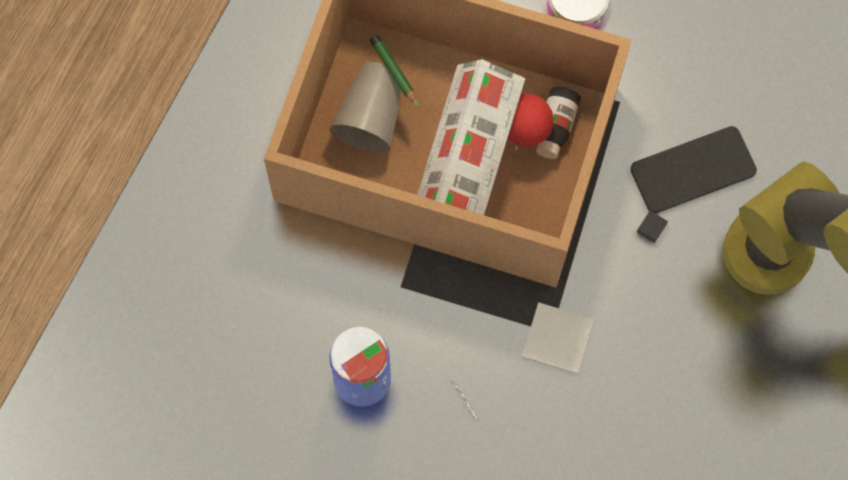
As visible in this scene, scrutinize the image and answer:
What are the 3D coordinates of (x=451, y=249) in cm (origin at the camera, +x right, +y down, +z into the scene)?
(3.7, 1.3, 238.9)

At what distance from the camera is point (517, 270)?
7.823 ft

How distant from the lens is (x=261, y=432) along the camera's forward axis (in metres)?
2.343

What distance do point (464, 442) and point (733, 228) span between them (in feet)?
1.502

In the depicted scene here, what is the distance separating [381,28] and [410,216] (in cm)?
33.4

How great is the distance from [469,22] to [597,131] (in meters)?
0.249

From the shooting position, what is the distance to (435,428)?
2.346 metres

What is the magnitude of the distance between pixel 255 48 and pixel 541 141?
0.428 m

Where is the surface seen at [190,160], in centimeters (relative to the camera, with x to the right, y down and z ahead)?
(-31.9, -10.9, 245.3)

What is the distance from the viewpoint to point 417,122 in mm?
2468

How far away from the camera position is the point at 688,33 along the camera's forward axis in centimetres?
251.2

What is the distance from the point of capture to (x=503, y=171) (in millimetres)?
2447

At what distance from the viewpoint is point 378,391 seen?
229.6 cm

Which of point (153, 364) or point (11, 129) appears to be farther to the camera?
point (11, 129)

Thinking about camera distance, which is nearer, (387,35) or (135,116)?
(387,35)

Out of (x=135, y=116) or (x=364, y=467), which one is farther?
(x=135, y=116)

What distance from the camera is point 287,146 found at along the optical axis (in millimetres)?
2339
